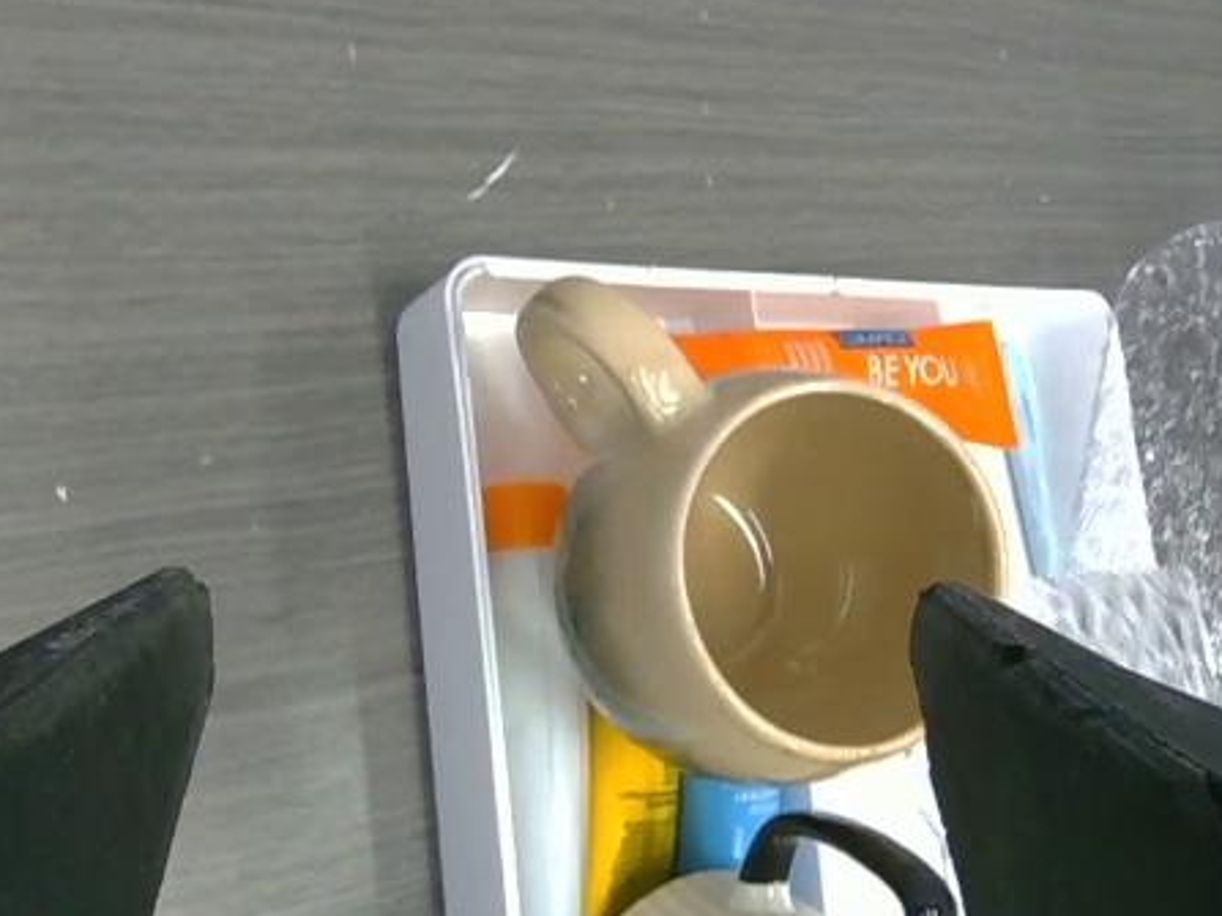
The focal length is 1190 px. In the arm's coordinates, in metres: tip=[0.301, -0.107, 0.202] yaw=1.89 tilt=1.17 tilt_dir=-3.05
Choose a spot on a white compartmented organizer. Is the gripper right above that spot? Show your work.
White compartmented organizer: pixel (485, 436)
Spot straight below the gripper: (235, 670)
Gap right in the picture ~ 0.061 m
Gap up in the picture ~ 0.065 m
Picture right, in the arm's axes = (cos(yaw), sin(yaw)) = (cos(1.89), sin(1.89)) = (-0.314, 0.949)
Picture up, in the arm's axes = (-sin(yaw), cos(yaw)) = (-0.949, -0.314)
Move = gap right * picture right + gap up * picture up = 0.061 * (-0.314, 0.949) + 0.065 * (-0.949, -0.314) = (-0.081, 0.037) m
Goal = tip + move = (0.301, -0.107) + (-0.081, 0.037) = (0.220, -0.070) m
Distance to move = sqrt((-0.081)**2 + 0.037**2) = 0.089 m
Lined up (within 0.02 m)? 0.089 >= 0.02, so no
